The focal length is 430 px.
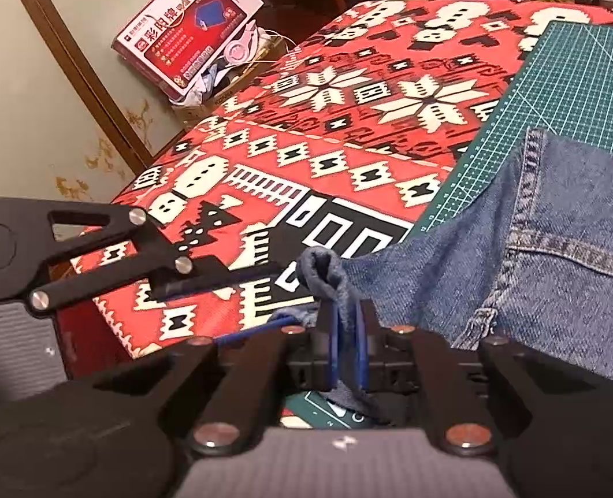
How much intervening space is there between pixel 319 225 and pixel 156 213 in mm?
185

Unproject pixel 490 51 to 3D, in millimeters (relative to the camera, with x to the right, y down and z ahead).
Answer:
(185, -198, 374)

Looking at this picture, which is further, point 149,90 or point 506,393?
point 149,90

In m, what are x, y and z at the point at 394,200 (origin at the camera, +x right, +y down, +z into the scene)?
(0.061, -0.034, 0.292)

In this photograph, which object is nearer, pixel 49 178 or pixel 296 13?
pixel 49 178

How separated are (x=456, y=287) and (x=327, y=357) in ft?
0.41

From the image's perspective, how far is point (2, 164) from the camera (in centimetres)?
120.0

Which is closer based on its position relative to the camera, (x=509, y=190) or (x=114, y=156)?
(x=509, y=190)

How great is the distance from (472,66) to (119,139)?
146.3cm

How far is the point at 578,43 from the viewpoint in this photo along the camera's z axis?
328 millimetres

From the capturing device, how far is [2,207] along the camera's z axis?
14.6 cm

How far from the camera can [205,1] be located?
142.7 centimetres

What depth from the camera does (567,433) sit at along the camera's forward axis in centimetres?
5.0

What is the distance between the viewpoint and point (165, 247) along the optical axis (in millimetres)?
182

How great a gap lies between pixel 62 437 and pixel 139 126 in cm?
171.5

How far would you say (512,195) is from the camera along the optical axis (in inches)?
8.32

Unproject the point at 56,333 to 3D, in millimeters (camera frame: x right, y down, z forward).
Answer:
(-100, 35, 149)

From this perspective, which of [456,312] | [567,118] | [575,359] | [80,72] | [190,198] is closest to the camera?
[575,359]

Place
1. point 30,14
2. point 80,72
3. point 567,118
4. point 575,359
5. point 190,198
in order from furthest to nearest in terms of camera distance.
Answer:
point 80,72
point 30,14
point 190,198
point 567,118
point 575,359

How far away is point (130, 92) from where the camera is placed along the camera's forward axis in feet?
4.88

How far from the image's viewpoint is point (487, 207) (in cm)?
22.6

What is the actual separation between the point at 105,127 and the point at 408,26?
1.33 m

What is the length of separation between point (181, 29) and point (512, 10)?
1.32 metres
